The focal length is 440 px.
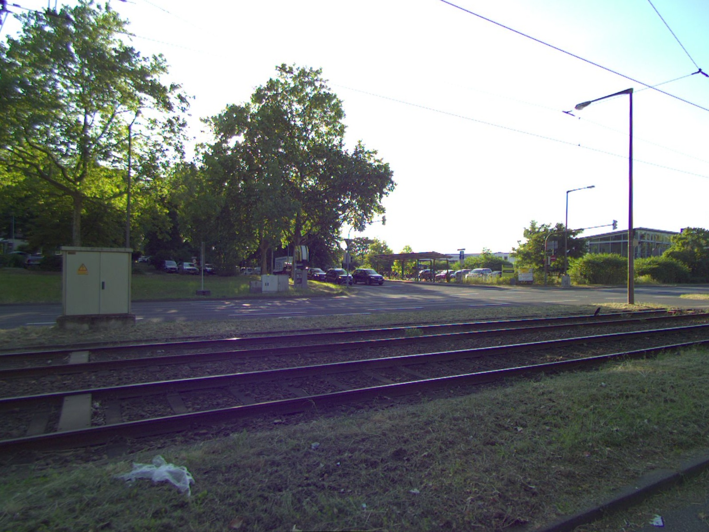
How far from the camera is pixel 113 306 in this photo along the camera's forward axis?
383 inches

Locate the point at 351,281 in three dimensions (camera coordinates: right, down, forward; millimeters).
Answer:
(-338, 1604, 45841)

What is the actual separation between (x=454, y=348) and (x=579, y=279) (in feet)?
166

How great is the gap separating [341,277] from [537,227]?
2510 cm

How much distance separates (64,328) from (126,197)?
1900cm

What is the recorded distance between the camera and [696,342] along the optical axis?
9533mm

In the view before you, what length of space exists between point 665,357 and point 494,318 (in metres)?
7.27

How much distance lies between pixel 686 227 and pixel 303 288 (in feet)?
224

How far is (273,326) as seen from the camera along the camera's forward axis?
10.9m

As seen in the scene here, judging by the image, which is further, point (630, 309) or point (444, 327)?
point (630, 309)

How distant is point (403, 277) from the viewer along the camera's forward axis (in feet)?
184

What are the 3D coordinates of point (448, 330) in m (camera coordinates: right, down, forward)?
(2.48, 1.65, 11.72)

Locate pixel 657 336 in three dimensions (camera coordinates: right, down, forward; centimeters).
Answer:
(744, 167, 1105)

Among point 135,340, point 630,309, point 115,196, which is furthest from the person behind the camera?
point 115,196

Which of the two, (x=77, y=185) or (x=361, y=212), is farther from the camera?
(x=361, y=212)

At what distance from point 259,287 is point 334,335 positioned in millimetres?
20064

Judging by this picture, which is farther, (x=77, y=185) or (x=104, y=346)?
(x=77, y=185)

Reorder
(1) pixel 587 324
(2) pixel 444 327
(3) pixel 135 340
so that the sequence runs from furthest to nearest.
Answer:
(1) pixel 587 324, (2) pixel 444 327, (3) pixel 135 340

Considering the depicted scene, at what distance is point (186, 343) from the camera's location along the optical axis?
8781mm

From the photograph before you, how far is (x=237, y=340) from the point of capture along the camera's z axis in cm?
942

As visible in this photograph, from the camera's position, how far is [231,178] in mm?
39085

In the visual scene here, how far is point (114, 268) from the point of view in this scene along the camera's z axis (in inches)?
384

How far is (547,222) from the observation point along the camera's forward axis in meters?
50.2
